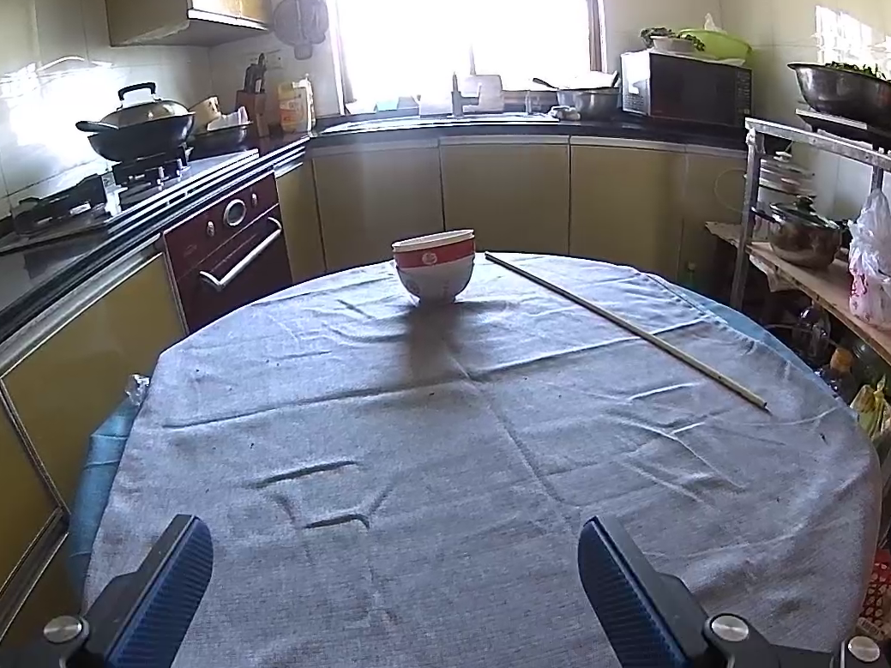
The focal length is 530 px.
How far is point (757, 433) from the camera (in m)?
0.45
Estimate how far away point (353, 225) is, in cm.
177.0
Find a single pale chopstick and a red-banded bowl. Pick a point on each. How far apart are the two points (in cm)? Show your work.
Single pale chopstick: pixel (629, 327), depth ≈ 65.3 cm
Red-banded bowl: pixel (433, 267), depth ≈ 70.5 cm
Difference across the image ≈ 27.5 cm
Depth difference = 70.5 - 65.3 = 5.2 cm
Distance = sqrt(difference across the image^2 + depth difference^2) = sqrt(27.5^2 + 5.2^2) = 28.0 cm
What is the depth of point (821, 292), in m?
0.76
